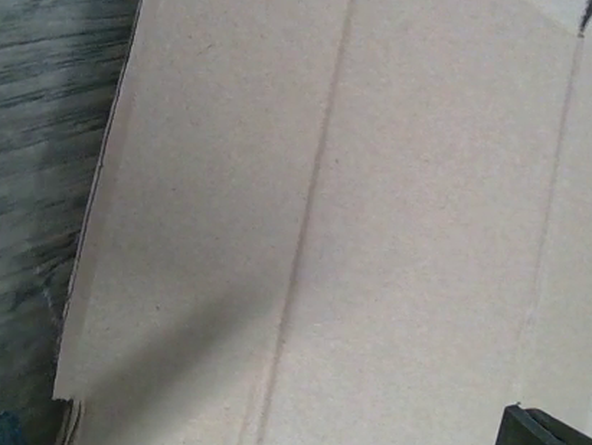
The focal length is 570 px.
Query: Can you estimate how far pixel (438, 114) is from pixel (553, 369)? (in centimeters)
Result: 9.6 cm.
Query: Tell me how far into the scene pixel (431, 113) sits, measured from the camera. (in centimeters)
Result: 15.3 cm.
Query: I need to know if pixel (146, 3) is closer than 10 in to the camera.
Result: Yes.
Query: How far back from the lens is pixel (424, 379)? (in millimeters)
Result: 154 mm.
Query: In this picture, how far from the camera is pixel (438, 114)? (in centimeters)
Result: 15.4 cm.
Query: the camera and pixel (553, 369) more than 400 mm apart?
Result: No.
